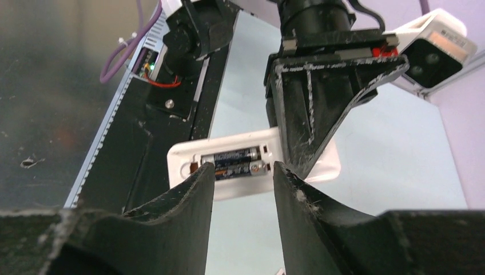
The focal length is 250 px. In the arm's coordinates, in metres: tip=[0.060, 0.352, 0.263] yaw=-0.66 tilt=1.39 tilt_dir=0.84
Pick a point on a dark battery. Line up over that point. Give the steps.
Dark battery: at (250, 169)
Where the gripper would land: (223, 184)
Offset right in the picture ≈ 0.016 m
Offset up in the picture ≈ 0.010 m
Picture right, in the arm's axes = (cos(yaw), sin(yaw)) = (cos(-0.66), sin(-0.66)) = (0.790, -0.613)
Picture up, in the arm's axes = (-sin(yaw), cos(yaw)) = (0.613, 0.790)
Move = offset right × picture right + offset up × picture up = 0.016 × (0.790, -0.613) + 0.010 × (0.613, 0.790) = (0.019, -0.002) m
Target = tip + move = (0.060, 0.352) + (0.019, -0.002) = (0.079, 0.350) m
Length of the move = √(0.019² + (-0.002)²) = 0.019 m
Lined up before the move (within 0.02 m)? 0.019 < 0.02, so yes
